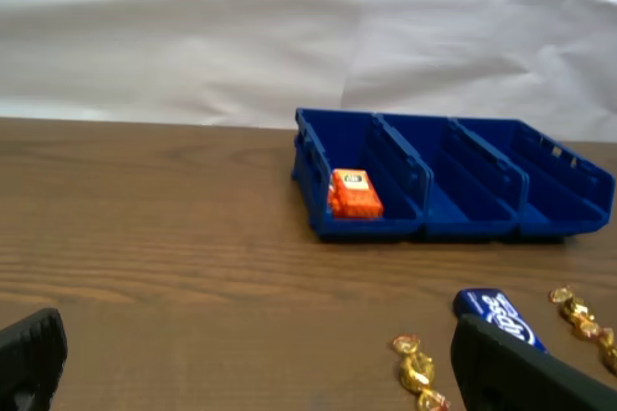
Prompt: Drag the gold foil-wrapped candy @ <416, 365> horizontally toward the nearest side edge of the frame. Which of its sides is at the front, right or left?
a) left
b) right
Response: b)

Prompt: Using top-left origin pixel coordinates, which of the gold foil-wrapped candy @ <416, 365> or the orange candy @ <353, 201> has the minimum vertical coordinate?
a) the gold foil-wrapped candy
b) the orange candy
Response: b)

Prompt: Hit the blue tray @ <472, 180> sideways toward the farthest side edge of the frame. Which way is that, right or left?
a) left
b) right
Response: a)

